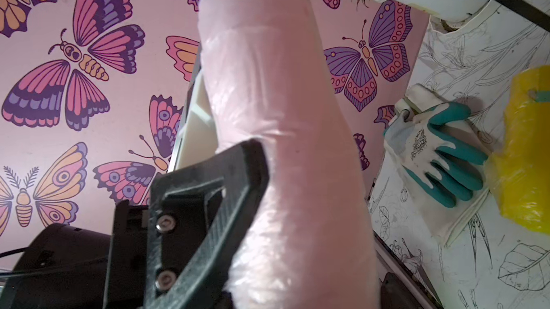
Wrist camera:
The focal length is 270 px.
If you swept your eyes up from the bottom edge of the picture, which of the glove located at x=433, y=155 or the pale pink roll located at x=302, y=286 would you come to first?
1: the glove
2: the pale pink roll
2
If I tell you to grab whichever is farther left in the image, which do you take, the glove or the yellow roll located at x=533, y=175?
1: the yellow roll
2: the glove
2
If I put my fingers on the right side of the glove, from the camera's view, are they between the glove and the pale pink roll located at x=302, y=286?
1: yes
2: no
2
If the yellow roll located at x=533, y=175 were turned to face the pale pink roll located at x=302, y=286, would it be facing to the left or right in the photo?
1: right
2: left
2
